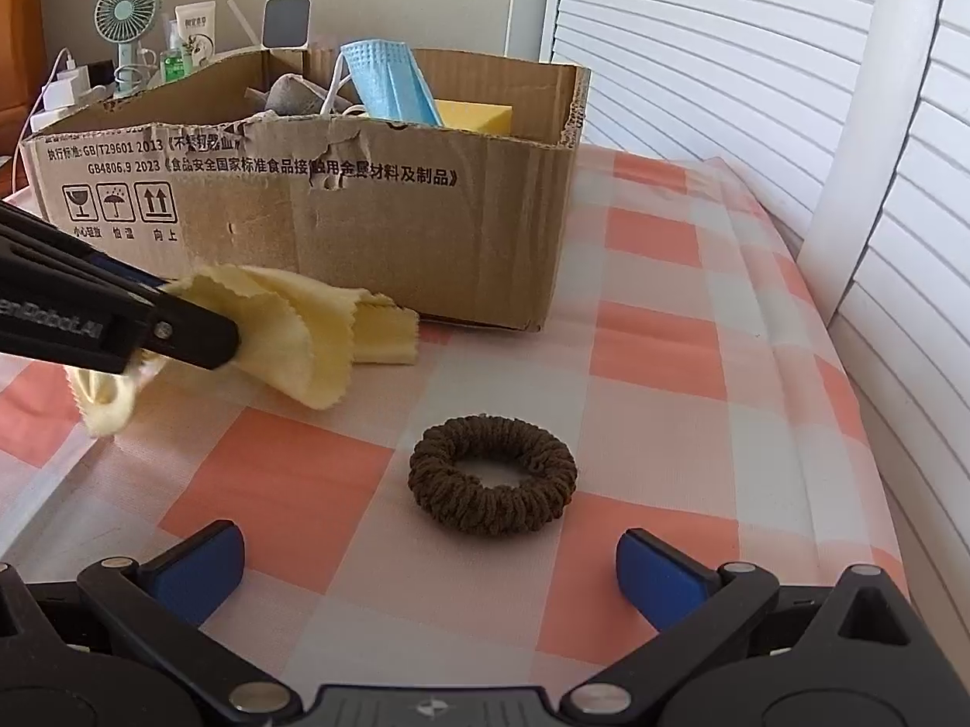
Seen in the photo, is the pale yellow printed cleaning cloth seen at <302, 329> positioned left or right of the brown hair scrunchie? left
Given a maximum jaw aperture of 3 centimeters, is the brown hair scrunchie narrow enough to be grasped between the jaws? No.
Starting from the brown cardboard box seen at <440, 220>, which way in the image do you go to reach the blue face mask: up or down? up
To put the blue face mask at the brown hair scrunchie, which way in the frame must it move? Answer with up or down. down
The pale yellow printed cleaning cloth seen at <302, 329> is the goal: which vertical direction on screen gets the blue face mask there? down
